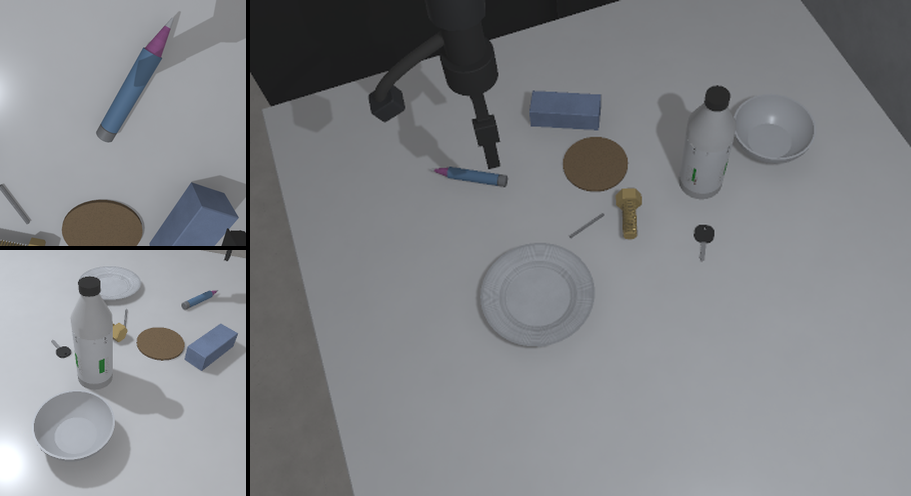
Relative to the camera, the coaster @ (102, 225) sits at a depth of 28.1 centimetres.
The real-world distance between the coaster @ (102, 225) and the marker @ (133, 85) is approximately 17.3 centimetres.
Behind the marker @ (133, 85), at a greater camera distance, sits the block @ (196, 219), by 4.3 centimetres.
Checking the point at (27, 202) against the point at (198, 19), the farther from the camera turns out to be the point at (27, 202).
Along the camera's viewing axis, the point at (116, 20) is 19.0 centimetres out.
